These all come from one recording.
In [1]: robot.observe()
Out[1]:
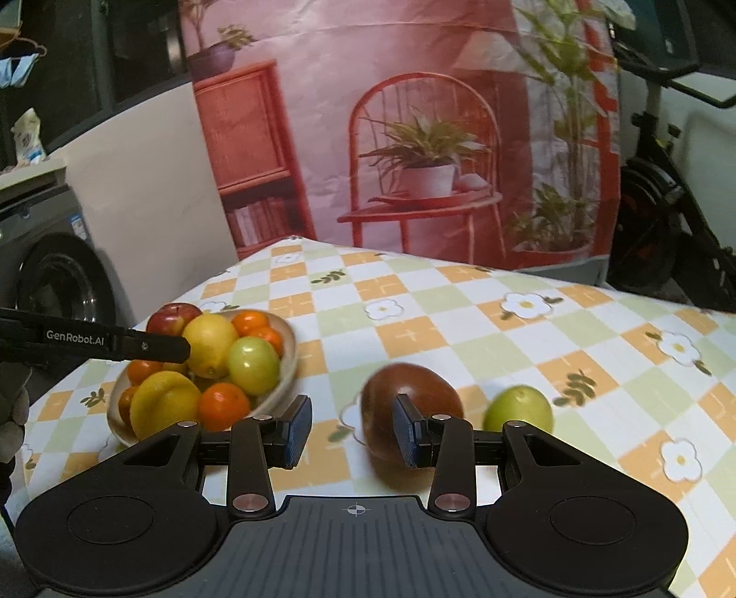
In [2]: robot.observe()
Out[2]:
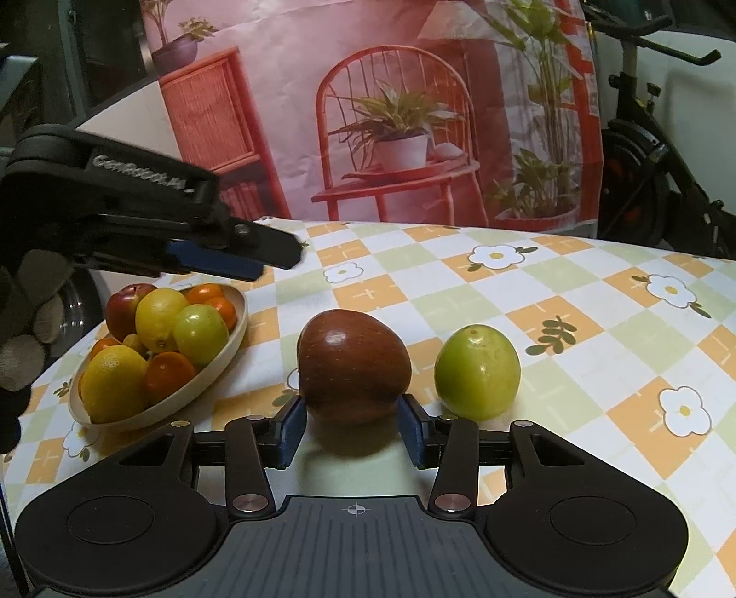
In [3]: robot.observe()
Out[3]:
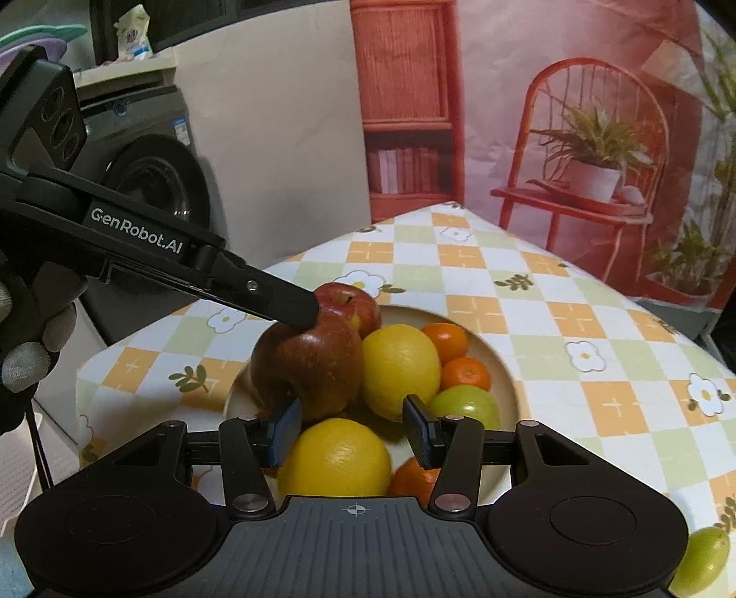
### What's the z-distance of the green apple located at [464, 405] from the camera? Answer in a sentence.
It's 17.6 centimetres away.

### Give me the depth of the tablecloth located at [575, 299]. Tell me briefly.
Around 31.4 centimetres.

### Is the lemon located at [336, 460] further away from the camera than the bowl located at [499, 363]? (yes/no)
no

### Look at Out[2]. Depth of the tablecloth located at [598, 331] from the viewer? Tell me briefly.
Roughly 19.3 centimetres from the viewpoint.

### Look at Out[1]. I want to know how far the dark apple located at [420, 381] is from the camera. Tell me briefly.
18.5 centimetres or so.

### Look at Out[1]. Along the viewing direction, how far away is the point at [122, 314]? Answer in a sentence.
The camera is 116.6 centimetres from the point at [122, 314].

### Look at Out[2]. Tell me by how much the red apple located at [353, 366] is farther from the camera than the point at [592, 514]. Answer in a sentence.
My estimate is 8.9 centimetres.

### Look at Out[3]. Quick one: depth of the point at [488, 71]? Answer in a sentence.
It's about 49.8 centimetres away.

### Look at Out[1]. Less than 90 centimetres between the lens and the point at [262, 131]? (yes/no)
yes

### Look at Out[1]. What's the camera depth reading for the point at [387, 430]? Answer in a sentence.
The depth is 17.6 centimetres.

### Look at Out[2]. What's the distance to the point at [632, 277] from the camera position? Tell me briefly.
About 23.1 centimetres.

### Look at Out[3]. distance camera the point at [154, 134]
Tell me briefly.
Depth: 74.9 centimetres.

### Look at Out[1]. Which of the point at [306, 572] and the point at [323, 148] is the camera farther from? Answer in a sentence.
The point at [323, 148] sits farther back.

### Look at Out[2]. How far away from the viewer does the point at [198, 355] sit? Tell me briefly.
23.3 centimetres.

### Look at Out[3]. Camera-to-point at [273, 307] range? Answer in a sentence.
The camera is 15.0 centimetres from the point at [273, 307].

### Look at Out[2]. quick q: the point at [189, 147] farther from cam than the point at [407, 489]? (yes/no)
yes

